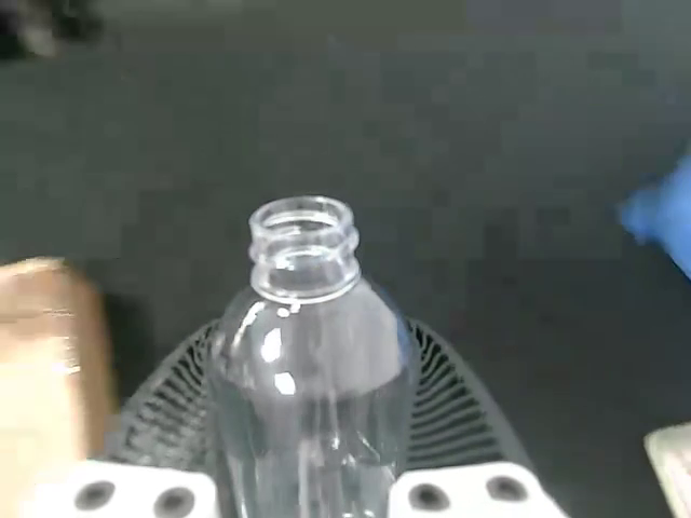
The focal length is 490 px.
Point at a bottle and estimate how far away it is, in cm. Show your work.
Location: (315, 362)
Opposite edges: (209, 357), (418, 357)
Apparent size = 418 - 209 = 209 px
True size ≈ 5.5 cm
Distance = focal length · true size / apparent size = 490 · 5.5 / 209 = 12.9 cm
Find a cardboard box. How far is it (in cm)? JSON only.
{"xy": [56, 387], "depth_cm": 29.2}
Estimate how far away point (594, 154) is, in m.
0.351
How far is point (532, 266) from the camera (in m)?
0.317
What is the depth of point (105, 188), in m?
0.348
